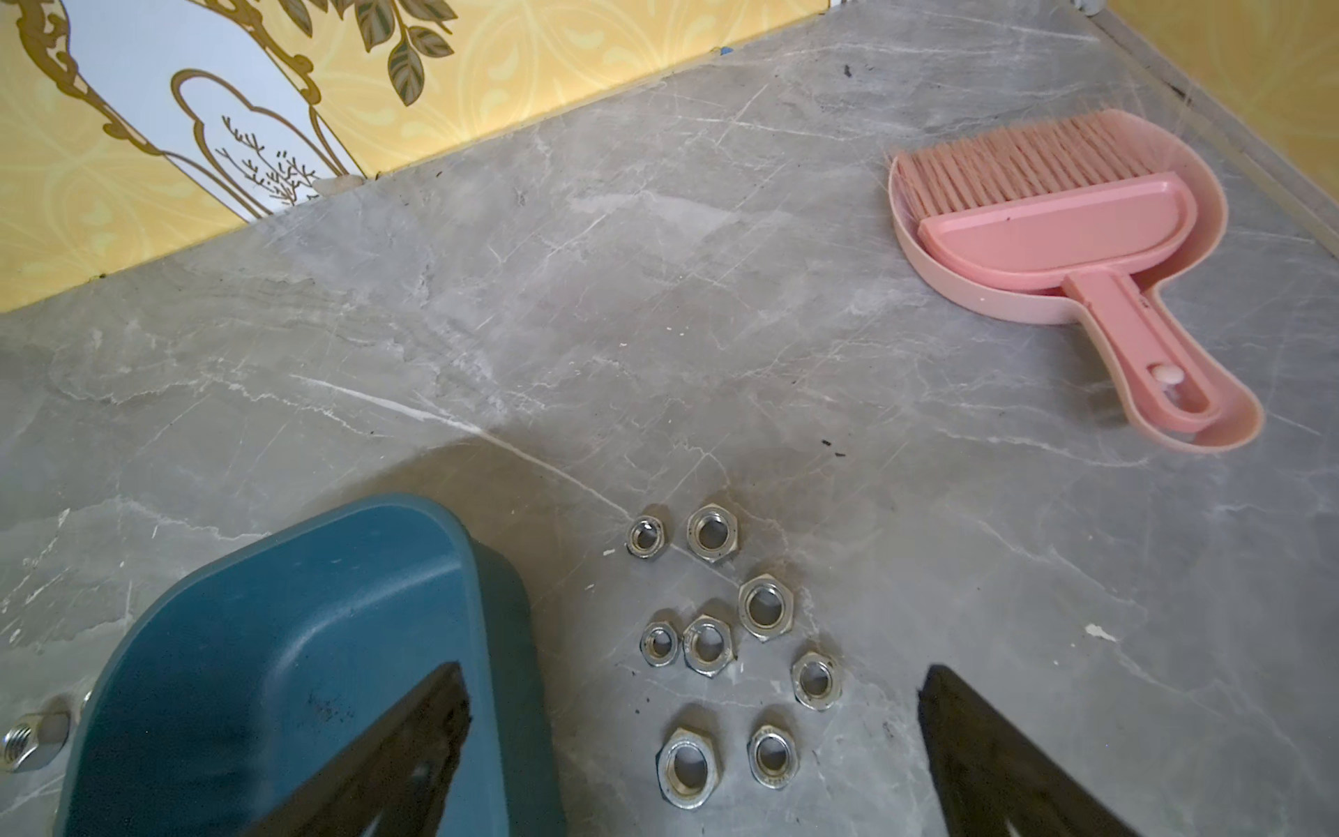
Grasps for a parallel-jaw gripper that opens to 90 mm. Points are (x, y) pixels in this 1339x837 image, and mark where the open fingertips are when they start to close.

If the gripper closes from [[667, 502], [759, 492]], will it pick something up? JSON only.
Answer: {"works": false, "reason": "slips"}

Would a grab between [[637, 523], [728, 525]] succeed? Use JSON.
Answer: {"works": false, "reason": "finger_hits_object"}

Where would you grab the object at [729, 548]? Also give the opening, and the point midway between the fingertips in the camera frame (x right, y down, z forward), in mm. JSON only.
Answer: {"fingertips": [[672, 561], [756, 513]], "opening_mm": 46, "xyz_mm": [15, 53, 228]}

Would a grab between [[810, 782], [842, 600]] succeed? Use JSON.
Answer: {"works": false, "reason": "blocked"}

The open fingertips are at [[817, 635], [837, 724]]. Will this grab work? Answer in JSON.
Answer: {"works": true}

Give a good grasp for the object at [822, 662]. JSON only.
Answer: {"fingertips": [[758, 678], [875, 695]]}

